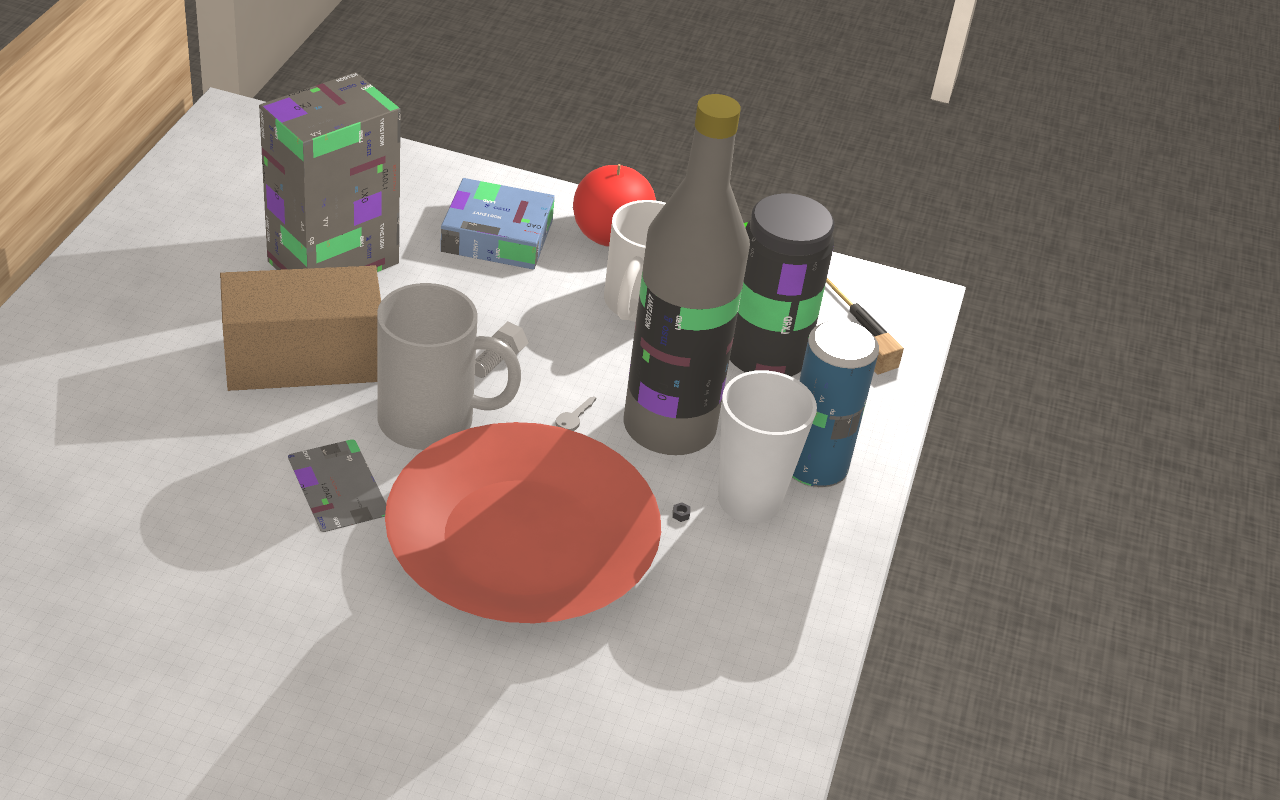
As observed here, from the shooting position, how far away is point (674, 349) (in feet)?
4.296

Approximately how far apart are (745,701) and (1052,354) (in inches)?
56.05

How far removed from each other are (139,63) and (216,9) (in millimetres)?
1078

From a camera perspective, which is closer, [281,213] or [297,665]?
[297,665]

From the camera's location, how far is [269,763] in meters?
1.133

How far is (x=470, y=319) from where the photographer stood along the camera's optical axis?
133.6cm

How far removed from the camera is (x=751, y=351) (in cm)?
143.9

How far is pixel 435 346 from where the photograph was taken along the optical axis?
1.289 metres

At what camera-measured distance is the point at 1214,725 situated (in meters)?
2.032

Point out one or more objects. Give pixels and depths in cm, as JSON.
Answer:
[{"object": "box", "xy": [497, 223], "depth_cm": 153.2}, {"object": "plate", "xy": [523, 522], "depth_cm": 130.7}]

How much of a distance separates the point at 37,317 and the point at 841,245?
146.8 cm

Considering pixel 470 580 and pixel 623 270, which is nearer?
pixel 470 580

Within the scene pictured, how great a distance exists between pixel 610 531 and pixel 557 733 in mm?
185

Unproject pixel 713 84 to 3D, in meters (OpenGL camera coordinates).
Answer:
(0.124, 0.532, -2.948)

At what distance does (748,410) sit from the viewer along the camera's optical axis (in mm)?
1327

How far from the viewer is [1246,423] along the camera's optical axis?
7.996 ft

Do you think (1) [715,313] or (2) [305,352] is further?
(2) [305,352]

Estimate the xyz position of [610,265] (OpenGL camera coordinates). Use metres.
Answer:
(-0.025, 0.114, -1.485)
